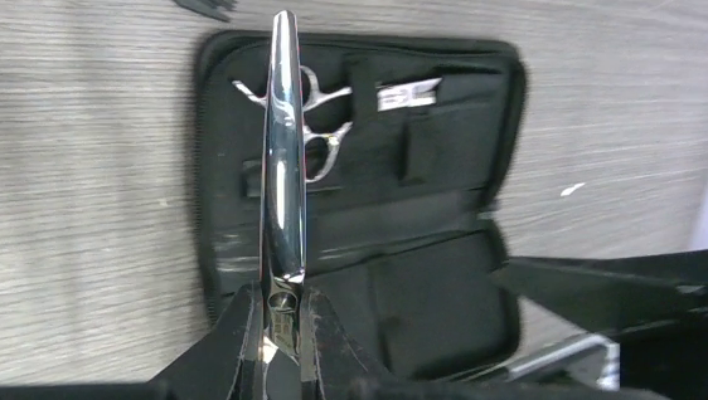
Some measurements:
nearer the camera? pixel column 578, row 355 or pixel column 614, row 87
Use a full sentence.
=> Comparing pixel column 578, row 355 with pixel column 614, row 87, the nearer to the camera is pixel column 614, row 87.
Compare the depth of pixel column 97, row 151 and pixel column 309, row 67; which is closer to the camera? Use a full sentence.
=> Pixel column 97, row 151 and pixel column 309, row 67 differ in depth, and the closer of them is pixel column 97, row 151.
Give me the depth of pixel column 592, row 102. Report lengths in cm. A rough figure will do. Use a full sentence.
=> The camera is separated from pixel column 592, row 102 by 45 centimetres.
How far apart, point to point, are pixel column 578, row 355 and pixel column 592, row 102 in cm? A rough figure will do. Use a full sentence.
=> From pixel column 578, row 355 to pixel column 592, row 102 it is 25 centimetres.
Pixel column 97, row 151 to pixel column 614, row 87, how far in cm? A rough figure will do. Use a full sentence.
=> As the crow flies, pixel column 97, row 151 to pixel column 614, row 87 is 40 centimetres.
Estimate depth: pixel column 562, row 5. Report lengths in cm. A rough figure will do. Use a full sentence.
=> From the lens, pixel column 562, row 5 is about 39 centimetres away.
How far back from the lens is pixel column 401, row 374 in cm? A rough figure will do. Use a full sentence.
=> Pixel column 401, row 374 lies at roughly 32 centimetres from the camera.
